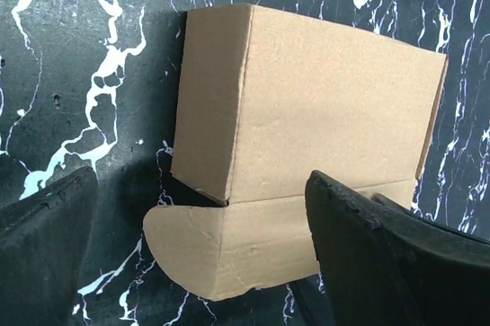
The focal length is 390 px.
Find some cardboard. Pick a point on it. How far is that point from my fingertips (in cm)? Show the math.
Where the fingertips would meet: pixel (199, 173), depth ≈ 14.9 cm
Cardboard: pixel (309, 95), depth ≈ 19.9 cm
Forward = object depth - fingertip depth = 19.9 - 14.9 = 5.0 cm
Right of the fingertips ≈ 5.5 cm
Down from the fingertips ≈ -3.4 cm
Total distance = √(forward² + right² + down²) = √(5.0² + 5.5² + (-3.4)²) = 8.2 cm
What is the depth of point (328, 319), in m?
0.238
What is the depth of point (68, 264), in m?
0.117
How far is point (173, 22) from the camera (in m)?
0.207
